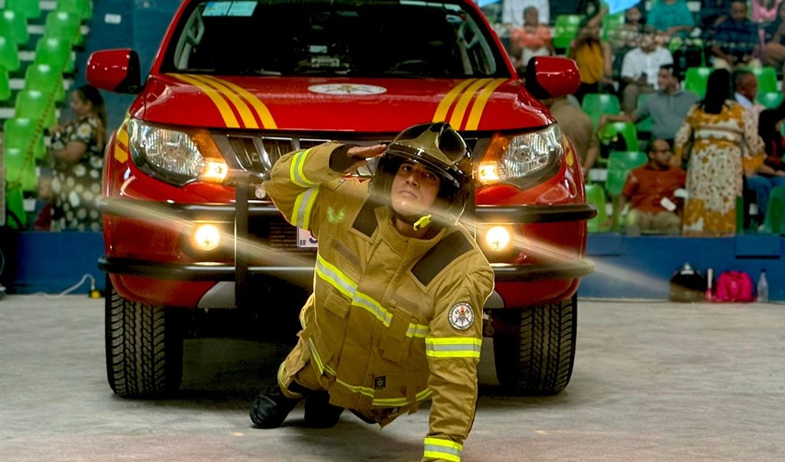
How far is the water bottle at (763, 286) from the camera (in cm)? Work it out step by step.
Opposite edges: (762, 269), (762, 302)
Actual size ≈ 23.3 cm
Apparent size = 302 − 269 = 33 px
Focal length ≈ 1340 px
Distance from the camera = focal length × actual size ÷ apparent size = 1340 × 23.3 ÷ 33 = 946.1 cm
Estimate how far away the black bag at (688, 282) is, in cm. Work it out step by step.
Opposite edges: (688, 262), (688, 302)
Actual size ≈ 28.1 cm
Apparent size = 302 − 262 = 40 px
Distance from the camera = focal length × actual size ÷ apparent size = 1340 × 28.1 ÷ 40 = 941.4 cm
